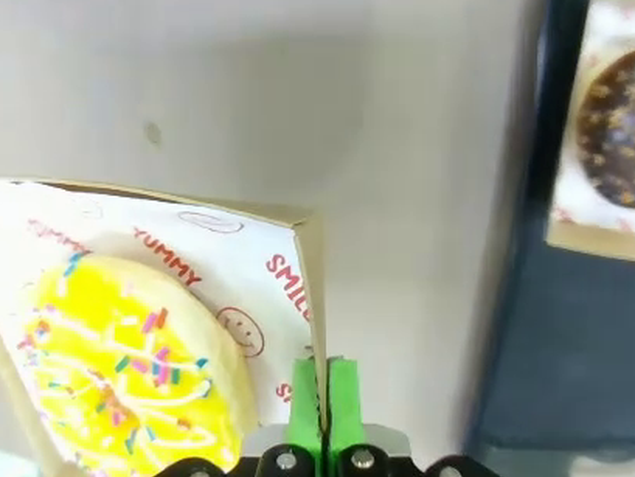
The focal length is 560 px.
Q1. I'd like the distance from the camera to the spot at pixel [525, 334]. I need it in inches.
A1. Approximately 14.2 inches

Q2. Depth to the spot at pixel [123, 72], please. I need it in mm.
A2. Approximately 328 millimeters

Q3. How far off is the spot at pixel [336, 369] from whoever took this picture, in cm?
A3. Approximately 14.0 centimeters

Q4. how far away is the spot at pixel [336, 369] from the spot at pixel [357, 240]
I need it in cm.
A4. Approximately 21.9 centimeters

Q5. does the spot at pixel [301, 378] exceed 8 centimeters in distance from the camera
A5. Yes

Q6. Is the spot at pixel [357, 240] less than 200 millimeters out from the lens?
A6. No

